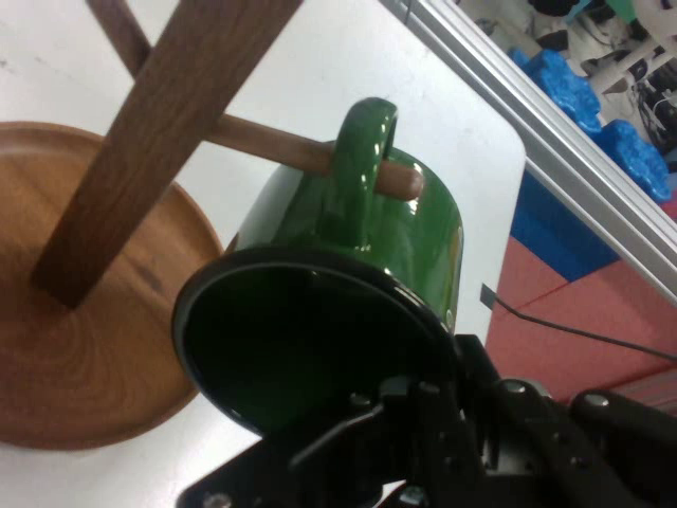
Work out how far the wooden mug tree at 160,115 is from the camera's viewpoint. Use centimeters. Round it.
18 centimeters
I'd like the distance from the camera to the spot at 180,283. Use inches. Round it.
13 inches
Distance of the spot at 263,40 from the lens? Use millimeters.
157 millimeters
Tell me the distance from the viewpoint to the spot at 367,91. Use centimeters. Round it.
50 centimeters
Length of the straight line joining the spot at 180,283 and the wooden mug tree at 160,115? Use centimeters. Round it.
15 centimeters
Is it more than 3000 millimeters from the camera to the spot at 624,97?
no
